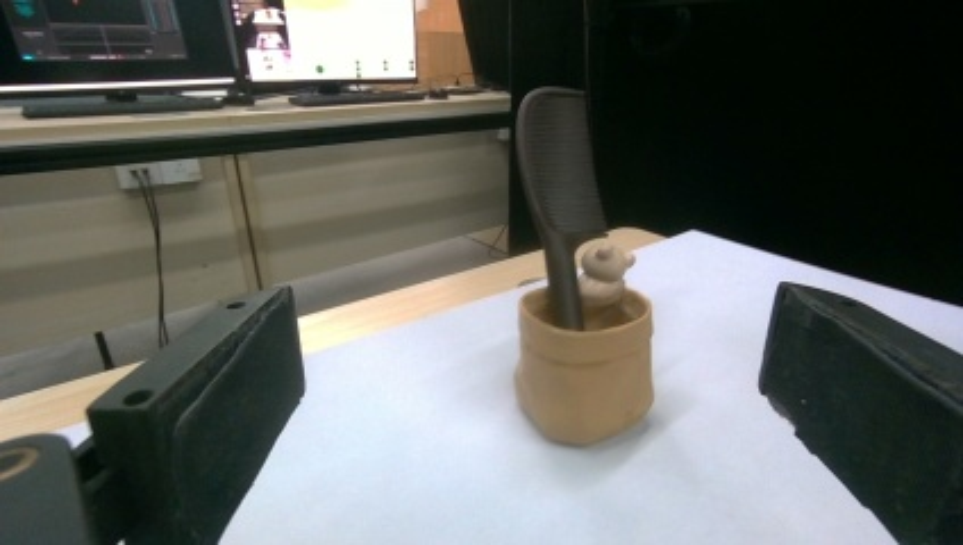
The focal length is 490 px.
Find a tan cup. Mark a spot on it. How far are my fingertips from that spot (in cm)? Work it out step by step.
Where the fingertips would meet: pixel (524, 305), depth ~ 11.4 cm
Tan cup: pixel (582, 373), depth ~ 26.3 cm
Ahead = object depth - fingertip depth = 26.3 - 11.4 = 14.9 cm
Right of the fingertips ~ 4.4 cm
Down from the fingertips ~ 4.6 cm
Distance = sqrt(ahead**2 + right**2 + down**2) = sqrt(14.9**2 + 4.4**2 + 4.6**2) = 16.2 cm
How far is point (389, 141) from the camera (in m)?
1.522
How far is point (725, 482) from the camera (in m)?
0.263
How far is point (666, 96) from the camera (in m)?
1.132
